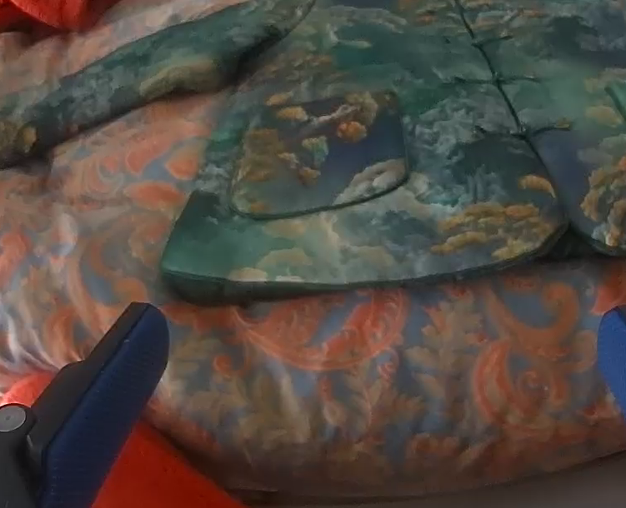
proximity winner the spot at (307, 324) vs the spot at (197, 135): the spot at (307, 324)
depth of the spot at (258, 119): 0.438 m
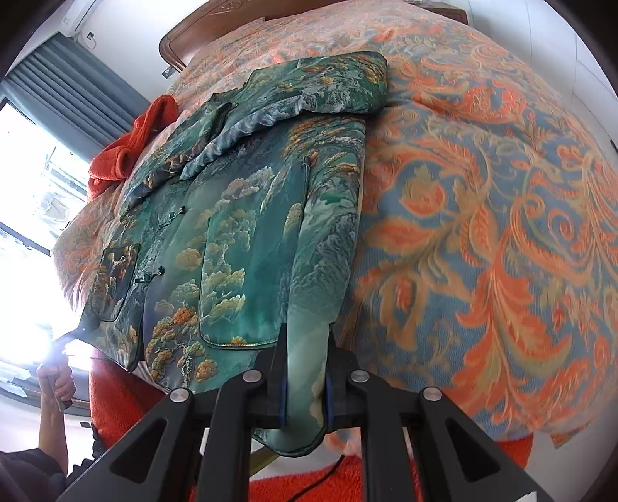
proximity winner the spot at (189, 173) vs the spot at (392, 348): the spot at (392, 348)
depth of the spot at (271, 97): 0.259 m
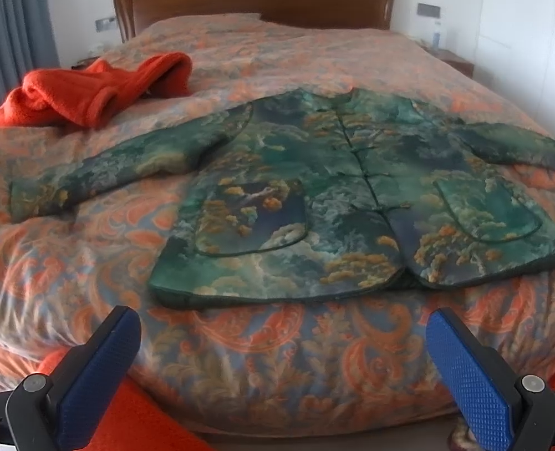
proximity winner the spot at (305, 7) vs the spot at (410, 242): the spot at (410, 242)
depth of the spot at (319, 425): 0.323 m
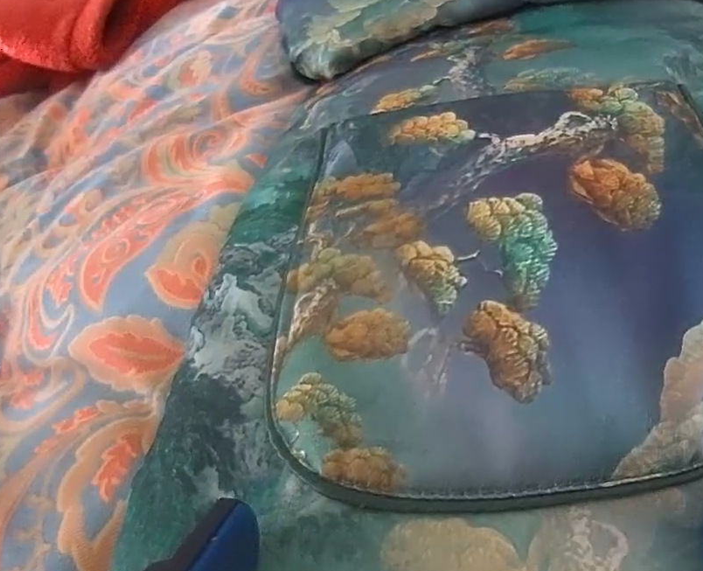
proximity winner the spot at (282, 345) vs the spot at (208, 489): the spot at (208, 489)
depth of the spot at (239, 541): 0.093 m
